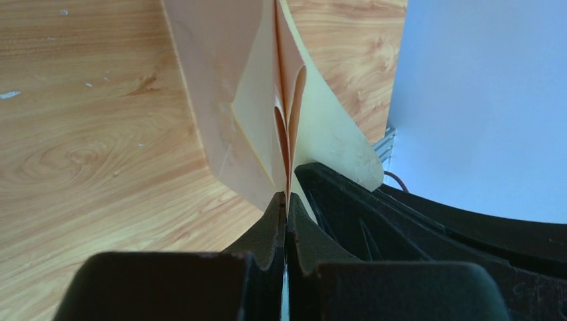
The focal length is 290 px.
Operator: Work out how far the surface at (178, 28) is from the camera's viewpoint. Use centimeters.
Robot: The surface at (178, 28) sits about 20.8cm away.
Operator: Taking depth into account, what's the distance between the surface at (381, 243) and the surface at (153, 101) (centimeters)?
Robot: Somewhere around 18.5cm.
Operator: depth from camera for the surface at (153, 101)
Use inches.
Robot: Estimated at 8.5in.
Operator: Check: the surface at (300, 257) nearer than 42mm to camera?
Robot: no
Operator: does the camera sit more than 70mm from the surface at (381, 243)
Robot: yes
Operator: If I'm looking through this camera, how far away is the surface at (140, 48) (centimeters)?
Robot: Looks like 19.6cm.
